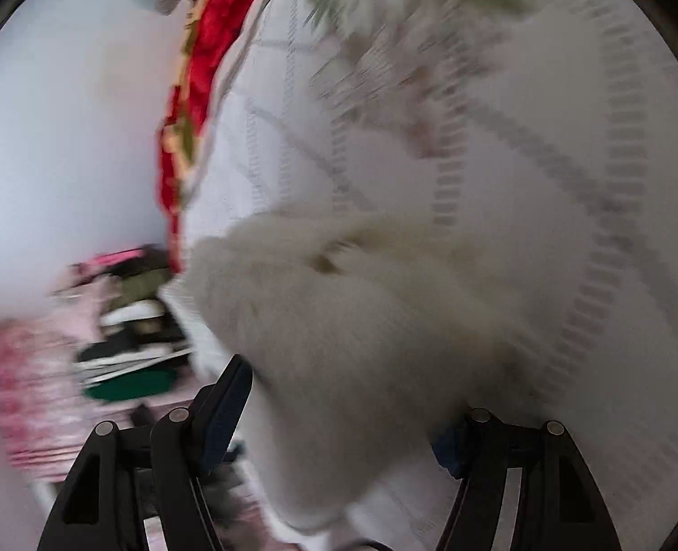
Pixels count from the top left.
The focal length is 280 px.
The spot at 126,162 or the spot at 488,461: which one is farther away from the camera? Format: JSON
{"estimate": "spot at 126,162"}
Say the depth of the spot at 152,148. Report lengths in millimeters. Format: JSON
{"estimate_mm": 916}
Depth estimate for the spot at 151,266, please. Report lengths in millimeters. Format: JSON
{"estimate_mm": 1589}
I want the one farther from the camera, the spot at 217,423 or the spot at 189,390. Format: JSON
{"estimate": "spot at 189,390"}
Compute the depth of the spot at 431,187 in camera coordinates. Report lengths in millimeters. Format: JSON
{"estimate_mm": 105}
